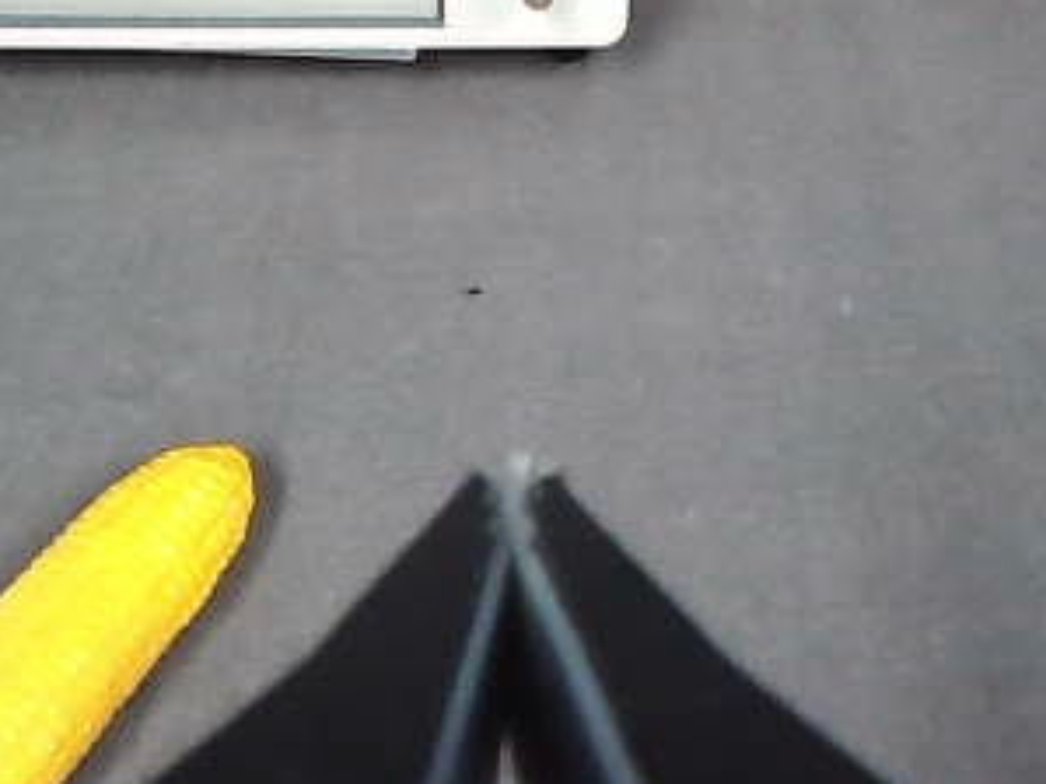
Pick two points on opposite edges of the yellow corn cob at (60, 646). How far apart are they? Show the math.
True size: about 4.3 cm
Endpoints: (5, 588), (121, 709)
Size in the image = sqrt((121 - 5)^2 + (709 - 588)^2) = 168 px
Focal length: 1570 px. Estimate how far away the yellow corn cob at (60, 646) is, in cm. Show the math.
Depth = focal length * true size / size in the image = 1570 * 4.3 / 168 = 40.2 cm
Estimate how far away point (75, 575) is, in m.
0.41
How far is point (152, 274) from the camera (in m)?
0.52
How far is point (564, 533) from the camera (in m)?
0.12
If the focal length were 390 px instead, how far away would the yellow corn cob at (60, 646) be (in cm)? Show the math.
Depth = focal length * true size / size in the image = 390 * 4.3 / 168 = 10.0 cm
